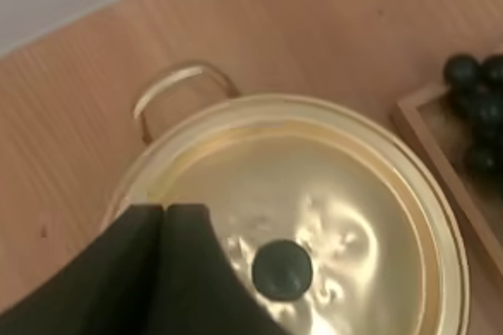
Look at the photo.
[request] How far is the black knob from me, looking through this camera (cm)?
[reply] 29.8
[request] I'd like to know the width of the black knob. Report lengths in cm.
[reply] 2.8
